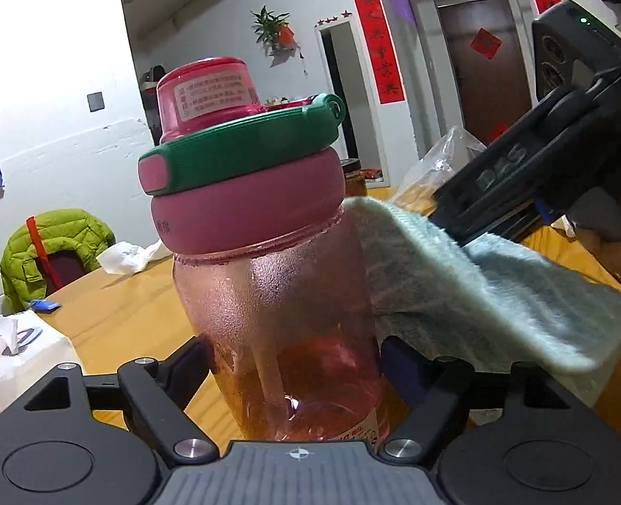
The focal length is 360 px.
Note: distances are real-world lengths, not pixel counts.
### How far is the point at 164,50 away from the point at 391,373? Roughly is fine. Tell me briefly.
Somewhere around 18 feet.

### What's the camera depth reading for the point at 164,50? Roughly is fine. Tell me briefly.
That's 14 feet.

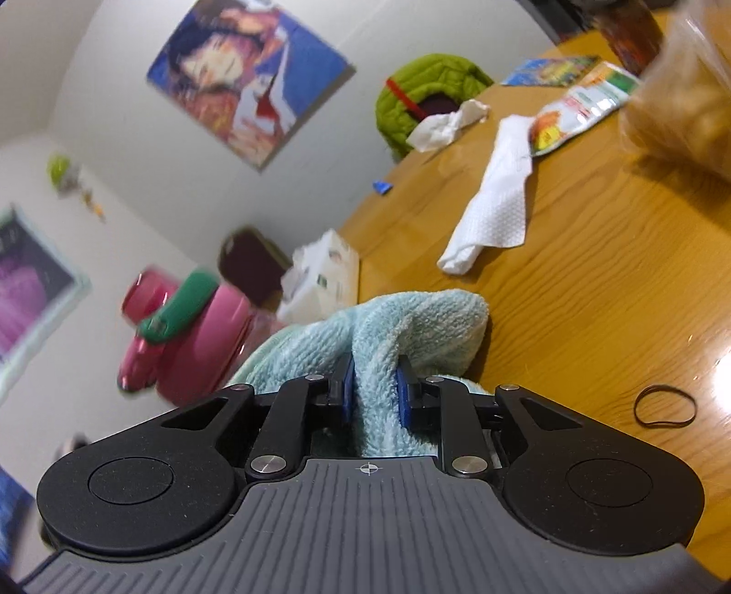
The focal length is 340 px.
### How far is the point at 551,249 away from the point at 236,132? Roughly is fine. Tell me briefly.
Somewhere around 7 feet.

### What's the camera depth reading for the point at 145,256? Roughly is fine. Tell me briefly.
That's 6 feet.

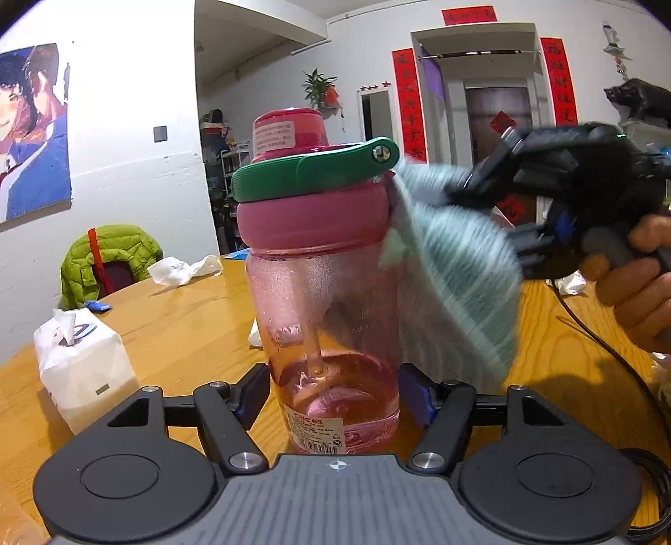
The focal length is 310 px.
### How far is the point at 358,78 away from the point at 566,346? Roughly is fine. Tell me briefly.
Somewhere around 13 feet.

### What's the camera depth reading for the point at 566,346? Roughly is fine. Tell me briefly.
That's 1 foot.

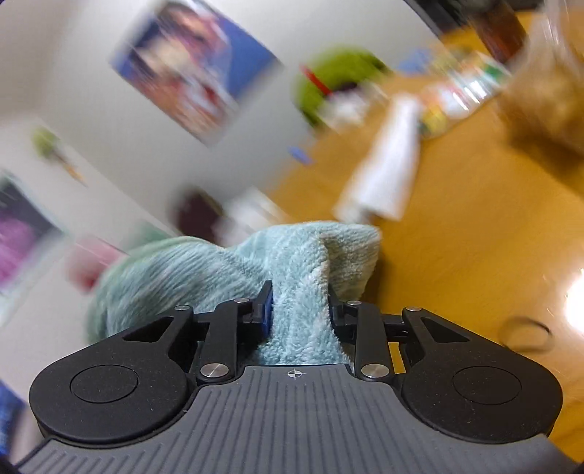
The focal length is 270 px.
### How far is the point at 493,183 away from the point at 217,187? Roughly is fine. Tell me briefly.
Somewhere around 7 feet.

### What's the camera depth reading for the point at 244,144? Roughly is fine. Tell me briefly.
That's 6 feet.

